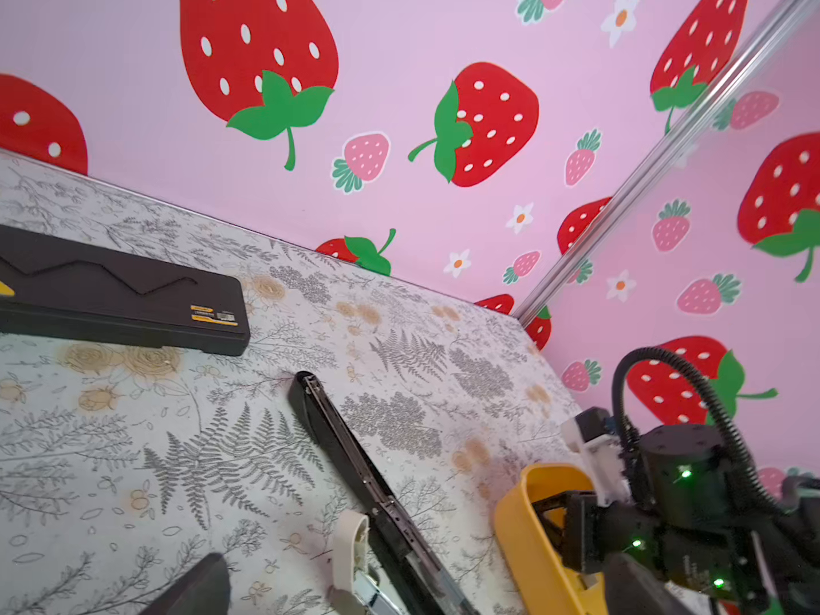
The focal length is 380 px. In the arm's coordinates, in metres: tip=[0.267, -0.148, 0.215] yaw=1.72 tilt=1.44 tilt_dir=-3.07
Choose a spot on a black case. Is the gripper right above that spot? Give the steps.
Black case: at (93, 293)
Spot straight below the gripper: below the image
Gap right in the image: about -0.197 m
Gap up in the image: about 0.235 m
Image right, in the arm's axes = (cos(yaw), sin(yaw)) = (cos(1.72), sin(1.72)) = (-0.149, 0.989)
Image up, in the arm's axes = (-sin(yaw), cos(yaw)) = (-0.989, -0.149)
Move = gap right * image right + gap up * image up = -0.197 * (-0.149, 0.989) + 0.235 * (-0.989, -0.149) = (-0.203, -0.230) m
New position = tip + move = (0.267, -0.148) + (-0.203, -0.230) = (0.064, -0.378) m
Distance to move = sqrt((-0.203)^2 + (-0.230)^2) = 0.307 m
Lined up (within 0.02 m)? 0.307 >= 0.02, so no
